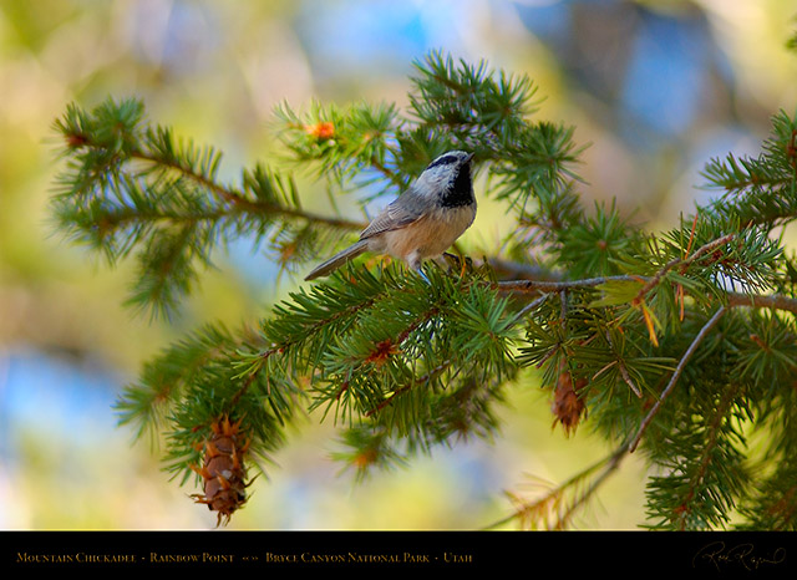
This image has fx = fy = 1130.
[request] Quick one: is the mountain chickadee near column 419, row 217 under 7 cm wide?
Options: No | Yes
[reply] Yes
